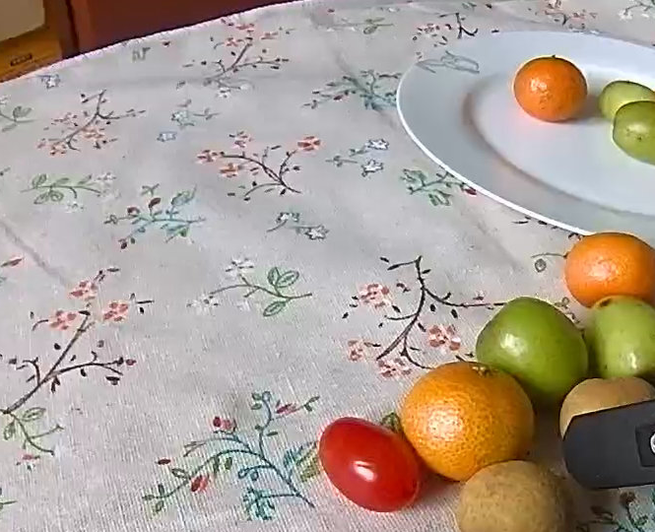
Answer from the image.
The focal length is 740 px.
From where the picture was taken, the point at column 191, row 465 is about 20.0 centimeters away.
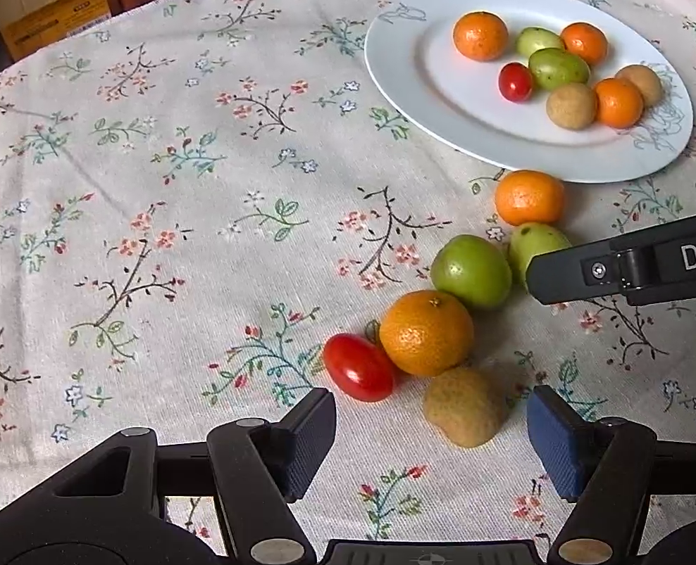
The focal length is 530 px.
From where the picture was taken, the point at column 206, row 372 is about 20.5 centimeters away.
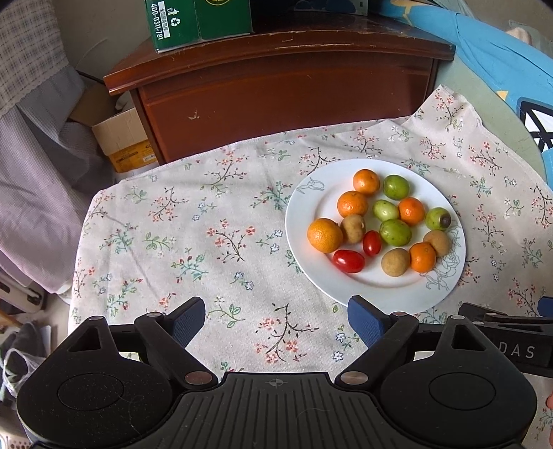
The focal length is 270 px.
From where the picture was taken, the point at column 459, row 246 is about 24.0 centimeters away.
